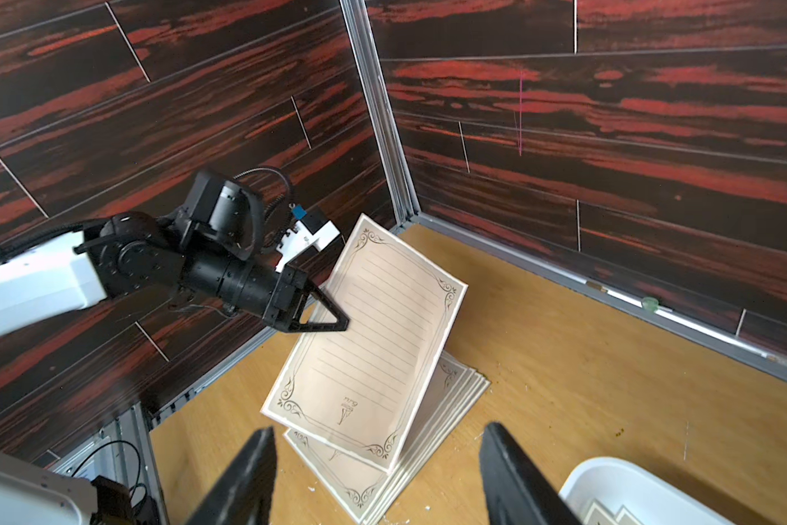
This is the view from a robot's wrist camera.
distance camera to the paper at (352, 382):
46.3 cm
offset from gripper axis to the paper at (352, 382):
Left 2.2 cm, down 27.4 cm
